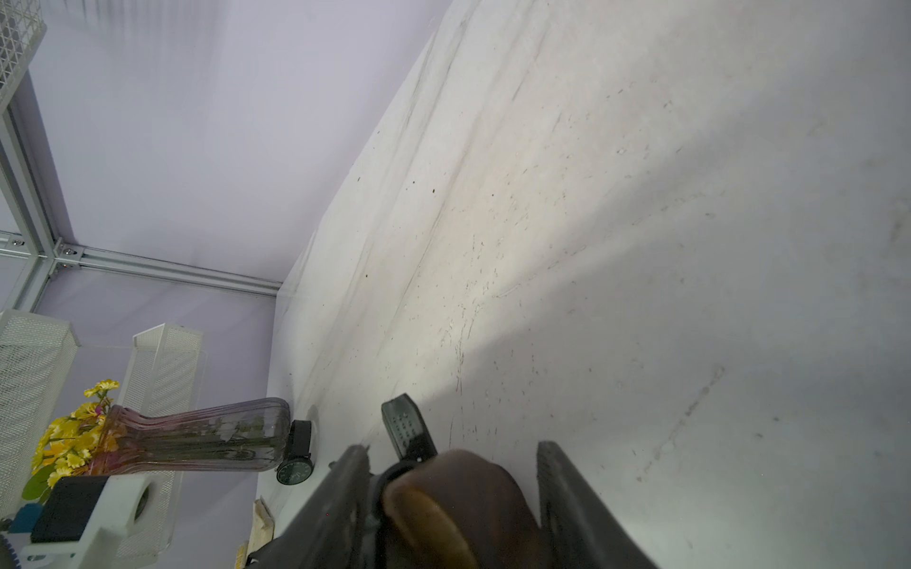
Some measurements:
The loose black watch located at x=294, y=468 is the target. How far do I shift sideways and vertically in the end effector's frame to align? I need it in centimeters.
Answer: 19 centimeters to the left / 29 centimeters down
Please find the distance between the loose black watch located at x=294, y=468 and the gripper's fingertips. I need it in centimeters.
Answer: Around 39 centimeters
